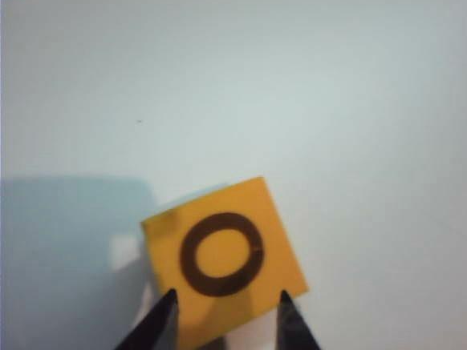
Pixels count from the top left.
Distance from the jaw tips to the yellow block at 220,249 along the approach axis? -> 3.6 centimeters
